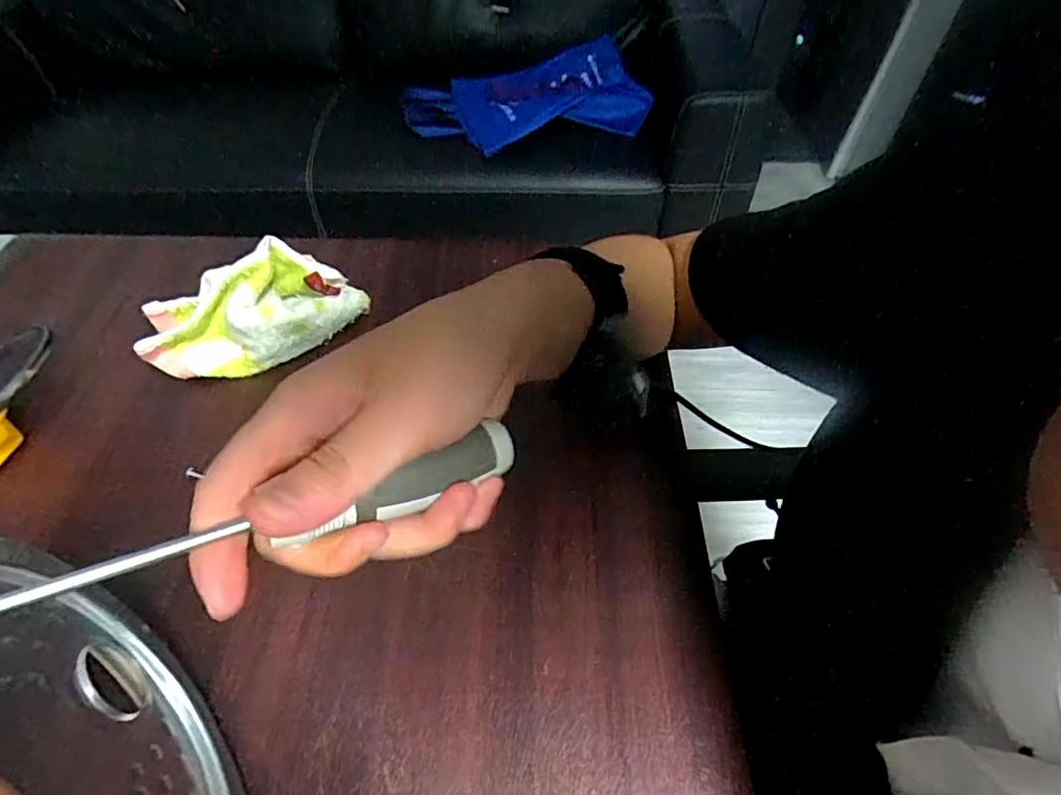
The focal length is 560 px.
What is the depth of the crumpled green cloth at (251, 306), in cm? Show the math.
Edges: (153, 367), (333, 268)
Physical size ~ 15.7 cm
Size in the image = sqrt((333 - 153)**2 + (367 - 268)**2) = 205 px
Distance = focal length * physical size / size in the image = 560 * 15.7 / 205 = 42.9 cm
